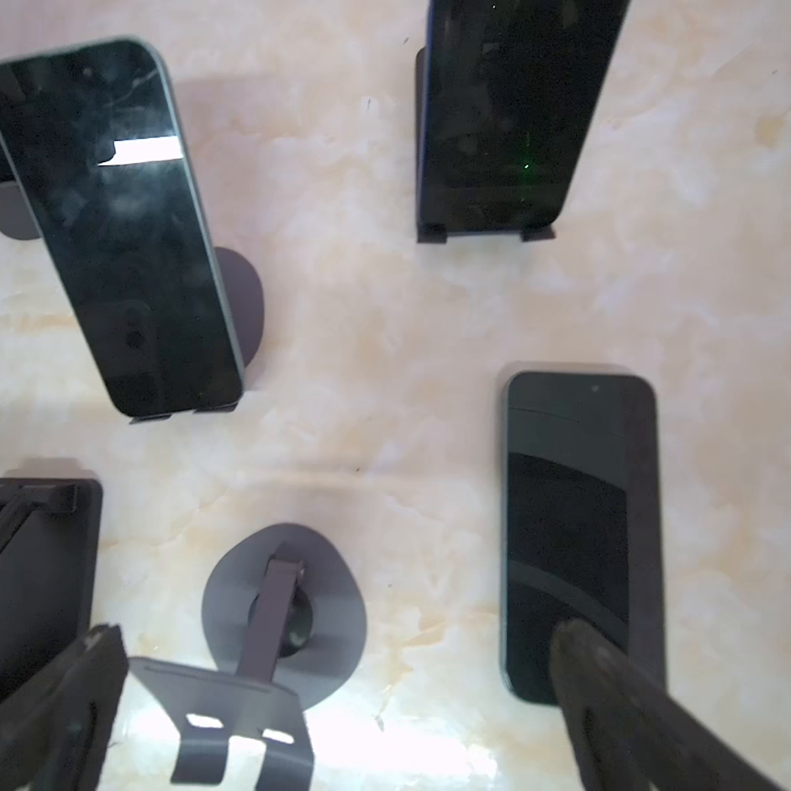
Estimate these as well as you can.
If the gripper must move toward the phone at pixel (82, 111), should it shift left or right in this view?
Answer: left
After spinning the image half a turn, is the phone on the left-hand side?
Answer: no
